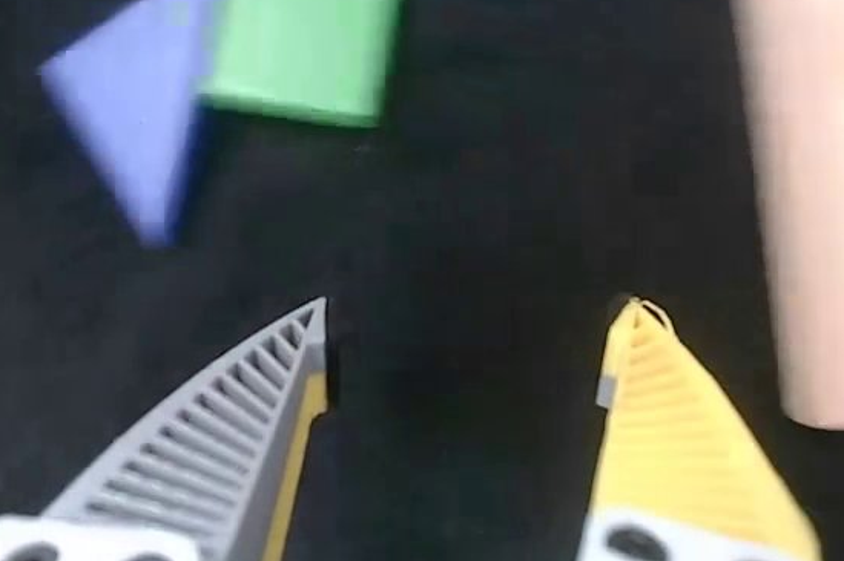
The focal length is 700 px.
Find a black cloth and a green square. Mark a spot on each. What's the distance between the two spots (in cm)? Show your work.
Black cloth: pixel (508, 161), depth: about 15.5 cm
Green square: pixel (301, 31), depth: about 15.2 cm
Difference in the image plane: about 5.4 cm
Depth difference = 15.5 - 15.2 = 0.3 cm
Total distance = sqrt(difference in the image plane^2 + depth difference^2) = sqrt(5.4^2 + 0.3^2) = 5.4 cm
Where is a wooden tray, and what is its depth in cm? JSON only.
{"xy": [807, 131], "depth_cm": 14.8}
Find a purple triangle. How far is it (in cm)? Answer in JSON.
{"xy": [132, 108], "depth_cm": 15.7}
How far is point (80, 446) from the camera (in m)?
0.156
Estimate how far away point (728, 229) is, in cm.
15.1
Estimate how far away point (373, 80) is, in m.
0.151
